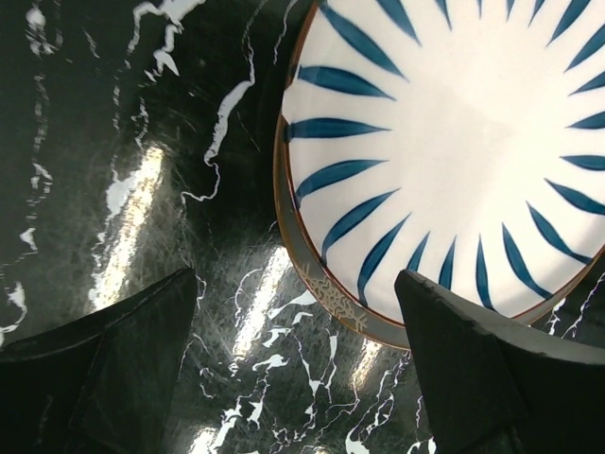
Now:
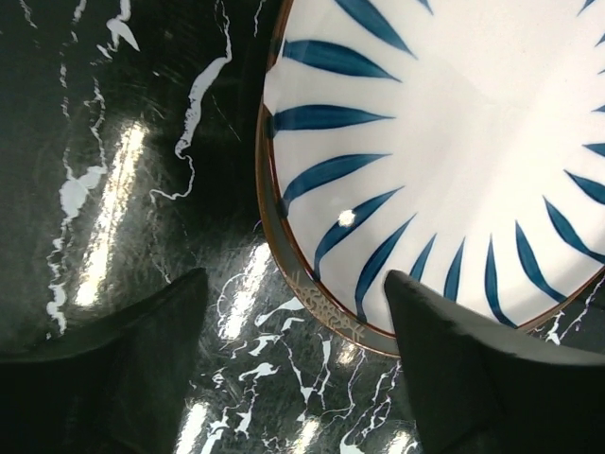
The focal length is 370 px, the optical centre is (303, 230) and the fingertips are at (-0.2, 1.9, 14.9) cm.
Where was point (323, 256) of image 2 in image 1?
[329, 247]
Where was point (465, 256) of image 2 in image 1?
[457, 253]
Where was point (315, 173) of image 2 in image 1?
[323, 174]
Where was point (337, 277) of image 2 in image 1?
[341, 266]
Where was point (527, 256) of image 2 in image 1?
[514, 256]
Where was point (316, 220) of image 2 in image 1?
[323, 216]
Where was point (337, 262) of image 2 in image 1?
[342, 253]
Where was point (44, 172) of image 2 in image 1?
[95, 175]
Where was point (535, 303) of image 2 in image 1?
[523, 298]
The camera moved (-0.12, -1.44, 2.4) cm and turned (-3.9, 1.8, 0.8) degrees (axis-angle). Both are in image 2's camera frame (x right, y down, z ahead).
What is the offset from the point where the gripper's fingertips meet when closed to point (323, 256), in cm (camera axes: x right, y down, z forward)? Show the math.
In image 1: (329, 247)
Lens distortion: small
With the camera's turn undone = (329, 247) rotated by (3.9, -1.8, -0.8) degrees = (317, 222)
Shift in y = 222 - 256 = -34 px
Pixels from centre = 222 - 230 = -8 px
Depth = (focal length * move down - pixels from centre * move ahead) / shift = (370 * (-1.44) - (-8) * 2.4) / (-34) = (-532.8 - (-19.2)) / (-34) = -513.6 / (-34) = 15.1 cm
Right of the camera = (x - centre x) * depth / focal length = (323 - 303) * 15.1 / 370 = 0.8 cm
Down from the camera = (y - centre y) * depth / focal length = (256 - 230) * 15.1 / 370 = 1.1 cm
From the fingertips = (right, down, depth) - fingertips = (0.8, 1.1, 15.1) - (-0.2, 1.9, 14.9) = (1.0, -0.8, 0.2) cm
Between the fingers? maybe
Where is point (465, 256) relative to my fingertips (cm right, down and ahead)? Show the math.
In image 1: (457, 253)
Lens distortion: small
With the camera's turn undone = (457, 253) rotated by (3.9, -1.8, -0.8) degrees = (443, 226)
Shift in y = 226 - 256 = -30 px
Pixels from centre = 226 - 230 = -4 px
Depth = (focal length * move down - pixels from centre * move ahead) / shift = (370 * (-1.44) - (-4) * 2.4) / (-30) = (-532.8 - (-9.6)) / (-30) = -523.2 / (-30) = 17.4 cm
Right of the camera = (x - centre x) * depth / focal length = (465 - 303) * 17.4 / 370 = 7.6 cm
Down from the camera = (y - centre y) * depth / focal length = (256 - 230) * 17.4 / 370 = 1.2 cm
From the fingertips = (right, down, depth) - fingertips = (7.6, 1.2, 17.4) - (-0.2, 1.9, 14.9) = (7.8, -0.7, 2.5) cm
Between the fingers? no
